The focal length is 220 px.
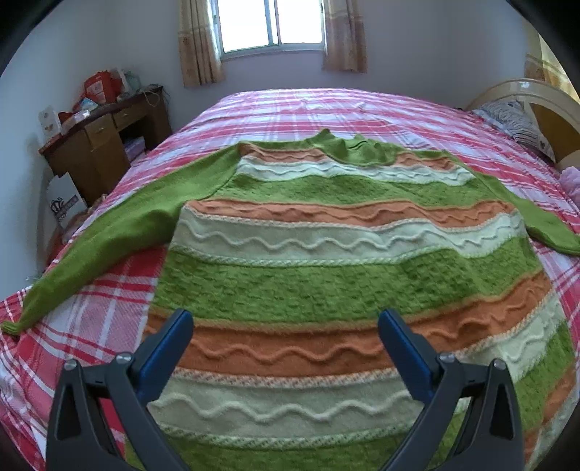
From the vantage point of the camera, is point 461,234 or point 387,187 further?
point 387,187

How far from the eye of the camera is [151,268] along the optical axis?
15.8 centimetres

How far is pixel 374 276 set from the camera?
14.2cm

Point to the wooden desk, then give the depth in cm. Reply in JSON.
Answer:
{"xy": [105, 144], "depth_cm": 94.5}

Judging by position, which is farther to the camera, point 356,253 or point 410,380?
point 356,253

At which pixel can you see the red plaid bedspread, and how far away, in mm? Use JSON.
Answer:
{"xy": [283, 108], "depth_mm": 556}

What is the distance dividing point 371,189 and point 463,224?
110mm

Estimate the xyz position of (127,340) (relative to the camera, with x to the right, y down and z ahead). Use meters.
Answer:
(-0.108, 0.065, 0.115)

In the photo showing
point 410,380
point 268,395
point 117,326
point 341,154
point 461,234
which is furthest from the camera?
point 341,154

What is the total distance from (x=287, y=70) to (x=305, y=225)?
1.97 meters

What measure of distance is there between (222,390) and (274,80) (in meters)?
2.09

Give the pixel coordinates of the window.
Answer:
(272, 21)

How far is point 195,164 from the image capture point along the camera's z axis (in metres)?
0.27

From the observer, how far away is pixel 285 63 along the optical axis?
1.42m

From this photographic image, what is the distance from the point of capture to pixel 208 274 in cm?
14.9

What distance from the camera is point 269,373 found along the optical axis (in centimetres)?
10.3

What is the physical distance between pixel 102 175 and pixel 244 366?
1.49 metres

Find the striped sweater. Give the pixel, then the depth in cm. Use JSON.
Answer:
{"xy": [326, 275], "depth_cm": 14.7}

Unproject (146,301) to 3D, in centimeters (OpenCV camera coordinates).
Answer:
(-10.1, 4.1, 13.6)

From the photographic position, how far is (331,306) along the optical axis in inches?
5.10

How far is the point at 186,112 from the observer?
1674 millimetres
